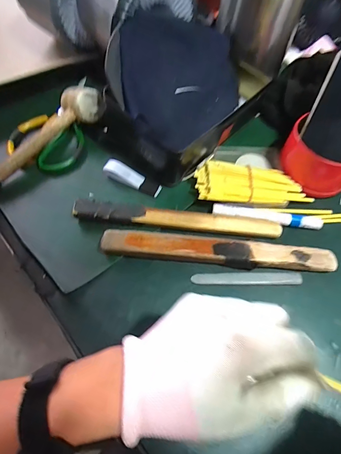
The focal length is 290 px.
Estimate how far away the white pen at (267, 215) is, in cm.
38.1
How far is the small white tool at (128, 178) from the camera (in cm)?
40.3
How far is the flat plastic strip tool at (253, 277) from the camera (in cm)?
35.3
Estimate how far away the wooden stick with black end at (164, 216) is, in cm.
37.2
